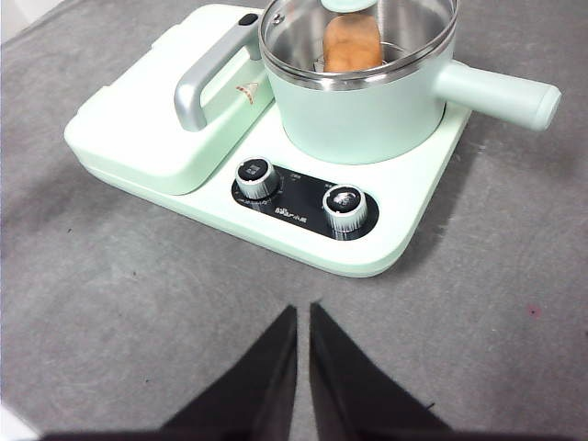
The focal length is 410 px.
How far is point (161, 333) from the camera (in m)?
0.358
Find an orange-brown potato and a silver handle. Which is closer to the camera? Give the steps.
Orange-brown potato: pixel (352, 48), depth ≈ 31.9 cm
Silver handle: pixel (242, 36), depth ≈ 38.0 cm
Compare the depths: 31.9 < 38.0
Closer: orange-brown potato
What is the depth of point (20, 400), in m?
0.345
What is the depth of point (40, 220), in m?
0.470
